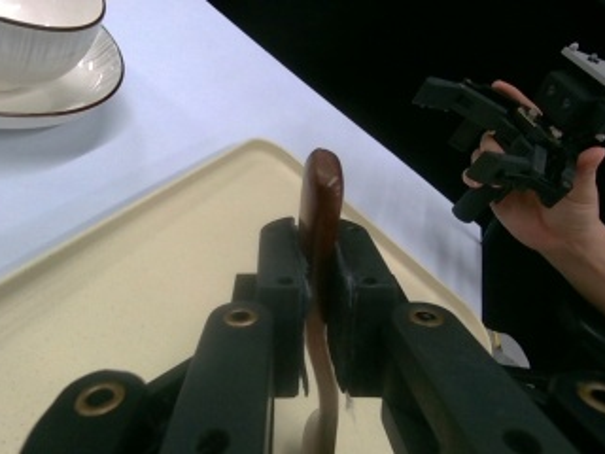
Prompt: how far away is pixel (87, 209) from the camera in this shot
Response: About 0.218 metres

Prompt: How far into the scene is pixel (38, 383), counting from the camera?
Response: About 0.148 metres

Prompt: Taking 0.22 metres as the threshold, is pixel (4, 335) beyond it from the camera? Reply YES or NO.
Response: NO

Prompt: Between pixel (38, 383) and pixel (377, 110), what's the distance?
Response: About 1.233 metres

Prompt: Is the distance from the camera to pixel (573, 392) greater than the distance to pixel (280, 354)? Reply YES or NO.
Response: NO

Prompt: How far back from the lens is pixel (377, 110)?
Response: About 1.264 metres

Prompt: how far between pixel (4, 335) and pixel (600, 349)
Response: About 0.497 metres

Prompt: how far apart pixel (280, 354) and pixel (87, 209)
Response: About 0.185 metres

